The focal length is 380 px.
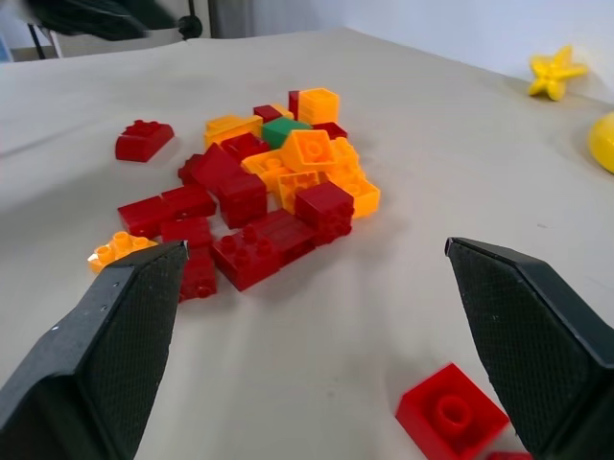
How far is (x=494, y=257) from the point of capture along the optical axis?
0.083 m

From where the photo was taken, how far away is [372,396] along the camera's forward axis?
176 millimetres

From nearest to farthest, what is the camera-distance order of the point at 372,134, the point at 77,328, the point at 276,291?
the point at 77,328 → the point at 276,291 → the point at 372,134

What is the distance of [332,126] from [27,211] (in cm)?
26.6

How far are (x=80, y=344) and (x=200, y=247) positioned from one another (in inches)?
7.19

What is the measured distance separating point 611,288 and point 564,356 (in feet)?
0.755

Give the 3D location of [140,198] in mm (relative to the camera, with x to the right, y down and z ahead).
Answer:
(-127, -24, 300)

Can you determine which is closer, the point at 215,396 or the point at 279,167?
the point at 215,396

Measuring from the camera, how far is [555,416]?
6.4cm

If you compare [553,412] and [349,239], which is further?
[349,239]

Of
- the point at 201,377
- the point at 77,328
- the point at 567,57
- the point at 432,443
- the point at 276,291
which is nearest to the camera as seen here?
the point at 77,328

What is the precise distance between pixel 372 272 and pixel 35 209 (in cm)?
25.5

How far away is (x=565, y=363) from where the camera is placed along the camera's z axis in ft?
0.202

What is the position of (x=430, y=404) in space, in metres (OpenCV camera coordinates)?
(0.053, 0.072, 0.154)

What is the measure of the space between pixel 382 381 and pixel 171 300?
129 millimetres

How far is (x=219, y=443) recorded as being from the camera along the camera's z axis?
15.7 cm

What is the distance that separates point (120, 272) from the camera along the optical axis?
7.4cm

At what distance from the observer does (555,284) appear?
0.071m

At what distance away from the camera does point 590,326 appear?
0.062 meters

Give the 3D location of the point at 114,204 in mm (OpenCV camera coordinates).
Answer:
(-145, -19, 293)

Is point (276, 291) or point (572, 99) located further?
point (572, 99)

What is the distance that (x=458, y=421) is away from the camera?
150mm

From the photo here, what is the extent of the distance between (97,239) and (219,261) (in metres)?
0.095
